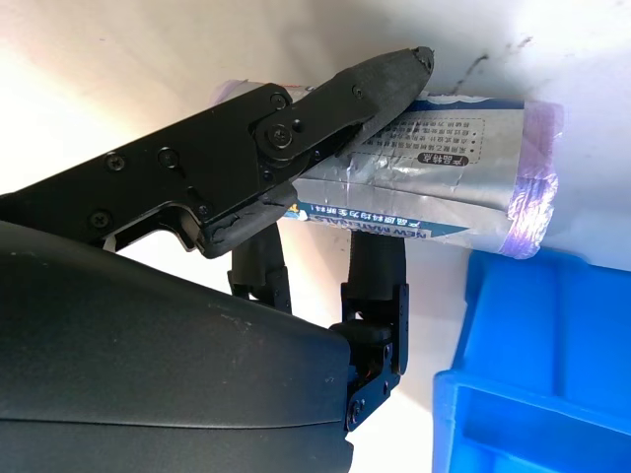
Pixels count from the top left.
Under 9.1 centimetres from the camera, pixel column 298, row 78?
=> No.
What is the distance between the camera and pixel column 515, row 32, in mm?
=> Somewhere near 118 millimetres.
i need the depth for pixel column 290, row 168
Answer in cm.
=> That's 8.9 centimetres.
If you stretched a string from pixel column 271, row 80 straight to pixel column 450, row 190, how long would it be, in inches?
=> Looks like 4.0 inches.
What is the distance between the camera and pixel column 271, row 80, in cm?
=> Estimated at 16.7 centimetres.
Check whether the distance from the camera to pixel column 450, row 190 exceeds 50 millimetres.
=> Yes.
